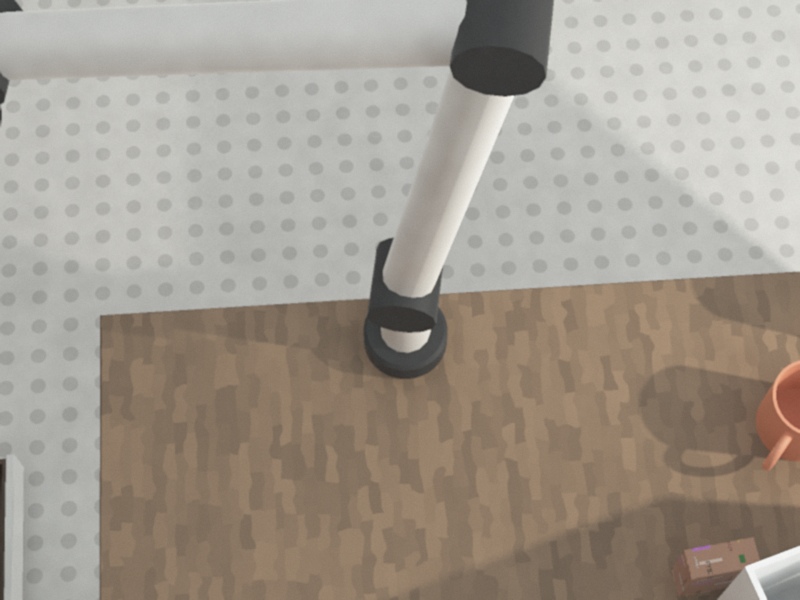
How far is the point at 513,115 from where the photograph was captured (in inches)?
108.71

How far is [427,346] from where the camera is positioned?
1721 mm

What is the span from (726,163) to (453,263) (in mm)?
498

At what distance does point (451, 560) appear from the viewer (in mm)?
1668

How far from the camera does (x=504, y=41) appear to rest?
1.117 metres

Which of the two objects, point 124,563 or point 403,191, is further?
point 403,191

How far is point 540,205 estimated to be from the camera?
269.6 centimetres

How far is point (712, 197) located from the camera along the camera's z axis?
270.2 centimetres

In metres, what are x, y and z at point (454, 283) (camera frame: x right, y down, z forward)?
(0.089, -0.027, 2.642)

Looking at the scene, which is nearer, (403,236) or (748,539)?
(403,236)

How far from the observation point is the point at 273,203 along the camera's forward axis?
2697 millimetres

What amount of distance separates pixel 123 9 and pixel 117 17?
0.011m

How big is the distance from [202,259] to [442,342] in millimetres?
1011

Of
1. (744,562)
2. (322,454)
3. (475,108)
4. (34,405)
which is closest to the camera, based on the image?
(475,108)

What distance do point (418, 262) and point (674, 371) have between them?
1.282 feet

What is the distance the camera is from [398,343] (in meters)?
1.696

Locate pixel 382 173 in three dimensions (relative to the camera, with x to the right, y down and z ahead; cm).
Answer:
(-2.9, -21.2, 271.8)
